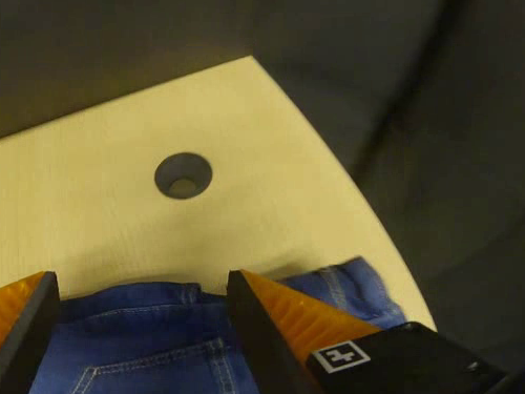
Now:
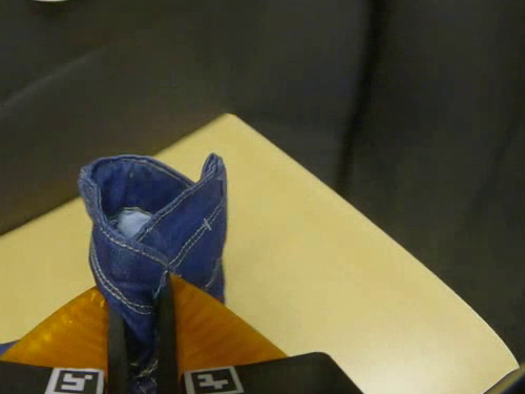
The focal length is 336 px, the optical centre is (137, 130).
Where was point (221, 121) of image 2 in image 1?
[235, 62]
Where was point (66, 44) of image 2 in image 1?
out of view
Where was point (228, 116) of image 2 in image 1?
[246, 57]
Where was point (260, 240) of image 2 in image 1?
[248, 236]
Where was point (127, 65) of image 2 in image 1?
out of view
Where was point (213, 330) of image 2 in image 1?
on the gripper
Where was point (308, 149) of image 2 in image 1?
[334, 120]
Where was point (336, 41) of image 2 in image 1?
out of view
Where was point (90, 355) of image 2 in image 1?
on the gripper
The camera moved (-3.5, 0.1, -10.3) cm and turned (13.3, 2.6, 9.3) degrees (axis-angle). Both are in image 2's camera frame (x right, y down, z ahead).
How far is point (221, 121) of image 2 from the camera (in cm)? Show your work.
Same point in image 1: (235, 62)
Lens distortion: too large to triangulate
Depth by eye ≈ 47.7 cm
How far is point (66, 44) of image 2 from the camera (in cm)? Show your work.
Same point in image 1: out of view, so can't triangulate
Depth by eye ≈ 30.5 cm
